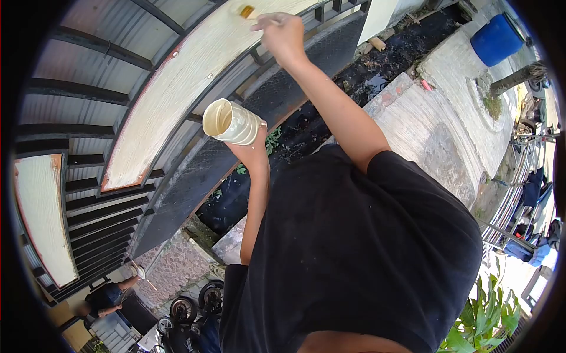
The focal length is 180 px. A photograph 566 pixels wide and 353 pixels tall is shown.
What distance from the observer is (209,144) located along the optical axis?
77.6cm

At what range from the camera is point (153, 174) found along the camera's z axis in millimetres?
565

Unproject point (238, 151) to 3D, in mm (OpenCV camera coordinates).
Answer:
(-122, -60, 416)

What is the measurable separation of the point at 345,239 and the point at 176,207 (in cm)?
117.9

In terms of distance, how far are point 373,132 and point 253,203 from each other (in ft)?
0.99

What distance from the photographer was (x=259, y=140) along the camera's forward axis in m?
0.40

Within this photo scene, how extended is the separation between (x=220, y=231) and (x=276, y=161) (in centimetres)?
107.3

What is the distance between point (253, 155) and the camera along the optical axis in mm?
408

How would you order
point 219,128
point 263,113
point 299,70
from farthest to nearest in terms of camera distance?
point 263,113
point 219,128
point 299,70

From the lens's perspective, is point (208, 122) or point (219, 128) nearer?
point (208, 122)

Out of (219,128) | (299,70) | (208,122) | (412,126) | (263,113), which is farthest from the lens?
(412,126)

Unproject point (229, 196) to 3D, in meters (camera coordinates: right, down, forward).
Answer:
(-0.680, 0.223, 1.942)

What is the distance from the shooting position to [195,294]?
73.17 inches

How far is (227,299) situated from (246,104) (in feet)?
2.31

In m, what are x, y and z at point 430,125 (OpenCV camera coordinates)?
(1.219, -0.454, 1.188)

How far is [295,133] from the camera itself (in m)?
1.70

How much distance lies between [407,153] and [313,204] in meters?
1.38

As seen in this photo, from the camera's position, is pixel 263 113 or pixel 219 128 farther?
pixel 263 113

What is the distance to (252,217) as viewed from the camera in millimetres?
415

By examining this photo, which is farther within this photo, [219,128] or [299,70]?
[219,128]

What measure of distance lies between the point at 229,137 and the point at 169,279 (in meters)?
2.61

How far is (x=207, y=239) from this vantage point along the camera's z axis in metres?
1.66

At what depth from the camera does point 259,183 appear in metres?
0.41
